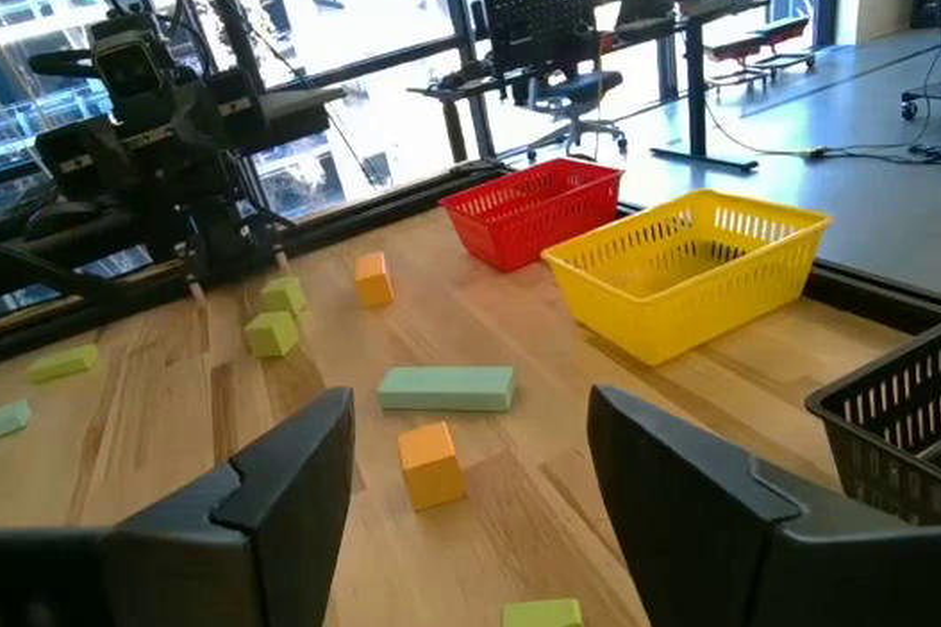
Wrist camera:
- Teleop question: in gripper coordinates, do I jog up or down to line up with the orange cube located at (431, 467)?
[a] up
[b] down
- b
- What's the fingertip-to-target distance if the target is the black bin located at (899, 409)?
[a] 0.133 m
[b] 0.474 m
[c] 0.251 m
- c
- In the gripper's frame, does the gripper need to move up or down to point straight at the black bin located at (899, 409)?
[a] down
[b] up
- a
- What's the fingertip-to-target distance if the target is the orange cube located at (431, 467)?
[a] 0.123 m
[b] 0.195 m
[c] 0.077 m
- b
